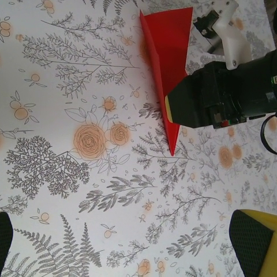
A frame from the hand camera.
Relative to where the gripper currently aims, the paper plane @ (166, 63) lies 71mm right and 27mm up.
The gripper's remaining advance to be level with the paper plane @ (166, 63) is 277mm.
